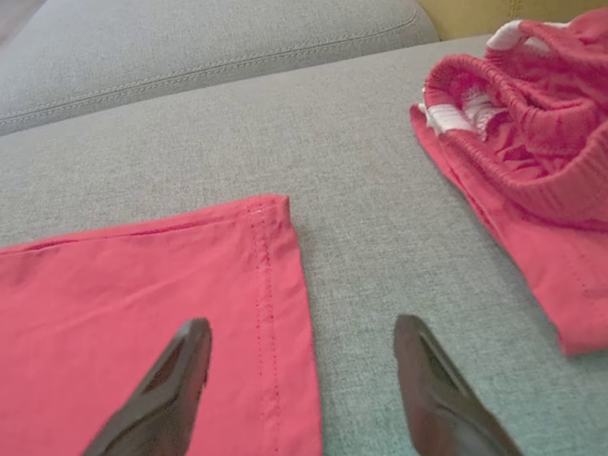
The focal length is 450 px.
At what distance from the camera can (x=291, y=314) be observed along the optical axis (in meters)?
0.150

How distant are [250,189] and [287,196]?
31 millimetres

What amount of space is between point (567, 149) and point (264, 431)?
0.479 ft

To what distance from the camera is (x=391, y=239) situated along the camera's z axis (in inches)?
6.99

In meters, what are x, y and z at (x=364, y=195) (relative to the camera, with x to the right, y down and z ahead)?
(0.026, -0.014, 0.201)

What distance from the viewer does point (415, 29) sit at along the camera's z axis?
0.523 m

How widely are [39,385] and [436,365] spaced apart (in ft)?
0.416

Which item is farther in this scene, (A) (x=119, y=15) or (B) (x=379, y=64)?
(A) (x=119, y=15)

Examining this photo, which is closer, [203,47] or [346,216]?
[346,216]

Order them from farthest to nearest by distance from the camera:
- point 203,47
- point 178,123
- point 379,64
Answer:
point 203,47
point 379,64
point 178,123

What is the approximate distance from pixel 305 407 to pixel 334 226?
0.082 meters

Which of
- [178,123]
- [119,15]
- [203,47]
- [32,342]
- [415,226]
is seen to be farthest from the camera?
[119,15]

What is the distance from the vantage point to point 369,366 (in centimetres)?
13.6

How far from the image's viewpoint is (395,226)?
0.601 feet

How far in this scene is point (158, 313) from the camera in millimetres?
157

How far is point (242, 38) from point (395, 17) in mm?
166

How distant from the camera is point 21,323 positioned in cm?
16.1

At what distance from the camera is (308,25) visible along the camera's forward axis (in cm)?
50.7

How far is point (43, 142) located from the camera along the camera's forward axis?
0.297 metres

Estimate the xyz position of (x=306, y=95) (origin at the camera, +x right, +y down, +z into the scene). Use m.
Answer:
(0.001, -0.082, 0.298)

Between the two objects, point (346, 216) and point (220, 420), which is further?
point (346, 216)

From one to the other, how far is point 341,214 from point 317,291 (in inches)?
1.71

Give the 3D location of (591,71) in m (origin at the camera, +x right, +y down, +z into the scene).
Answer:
(0.105, -0.057, 0.174)
